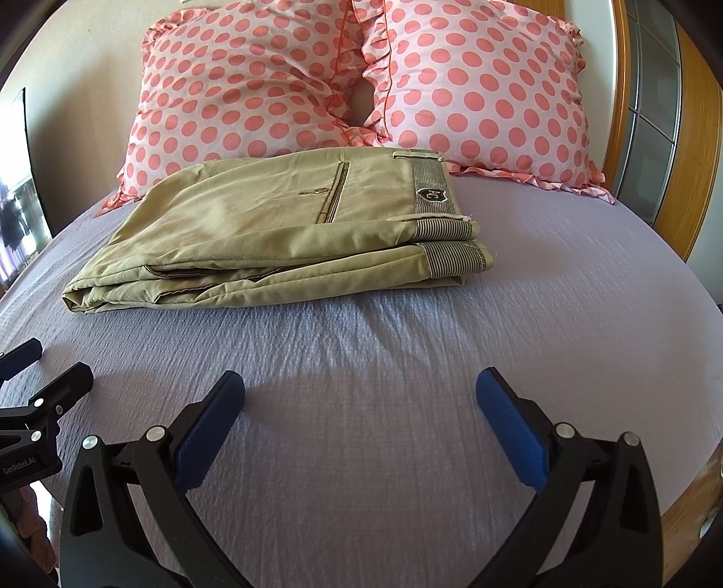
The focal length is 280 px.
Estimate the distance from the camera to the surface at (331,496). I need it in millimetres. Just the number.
79
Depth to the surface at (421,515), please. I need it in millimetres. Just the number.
73
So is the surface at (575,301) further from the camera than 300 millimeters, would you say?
no
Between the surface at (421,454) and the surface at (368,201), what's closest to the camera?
surface at (421,454)
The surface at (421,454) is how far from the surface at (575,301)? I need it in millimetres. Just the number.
150
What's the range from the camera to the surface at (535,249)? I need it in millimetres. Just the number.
198
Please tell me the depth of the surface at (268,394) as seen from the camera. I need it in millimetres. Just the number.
110
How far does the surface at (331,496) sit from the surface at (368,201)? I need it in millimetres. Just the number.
176
